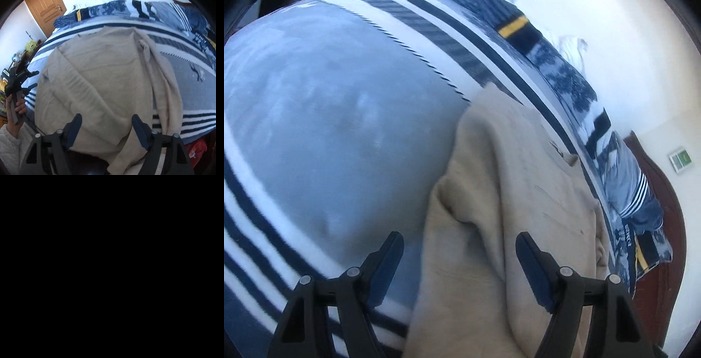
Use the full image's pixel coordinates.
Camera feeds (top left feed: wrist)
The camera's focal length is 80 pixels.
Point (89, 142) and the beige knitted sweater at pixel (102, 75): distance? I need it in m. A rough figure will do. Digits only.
0.19
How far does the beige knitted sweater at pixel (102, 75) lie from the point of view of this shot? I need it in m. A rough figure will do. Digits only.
0.24
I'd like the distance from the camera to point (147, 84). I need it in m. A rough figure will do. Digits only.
0.19
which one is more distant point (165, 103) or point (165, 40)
point (165, 40)
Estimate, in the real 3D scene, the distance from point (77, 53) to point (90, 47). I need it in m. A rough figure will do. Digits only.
0.06
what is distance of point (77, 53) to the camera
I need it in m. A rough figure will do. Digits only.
0.31
